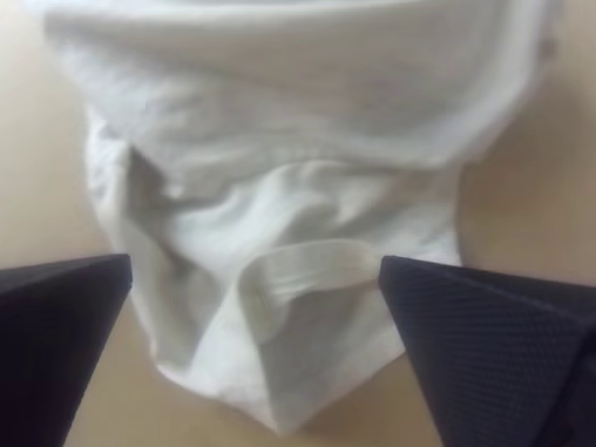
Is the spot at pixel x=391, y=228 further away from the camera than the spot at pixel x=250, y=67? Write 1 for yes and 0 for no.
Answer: 1
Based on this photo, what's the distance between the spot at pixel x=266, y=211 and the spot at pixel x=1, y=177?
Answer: Roughly 0.16 meters
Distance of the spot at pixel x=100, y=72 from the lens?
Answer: Roughly 0.16 meters
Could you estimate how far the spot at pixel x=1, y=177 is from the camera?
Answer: Roughly 0.19 meters
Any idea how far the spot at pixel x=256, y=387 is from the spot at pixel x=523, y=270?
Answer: Roughly 0.17 meters
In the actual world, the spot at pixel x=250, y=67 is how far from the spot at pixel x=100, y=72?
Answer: Roughly 0.07 meters
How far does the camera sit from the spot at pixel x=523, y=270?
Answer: Roughly 0.22 meters
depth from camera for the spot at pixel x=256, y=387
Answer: Roughly 0.16 meters
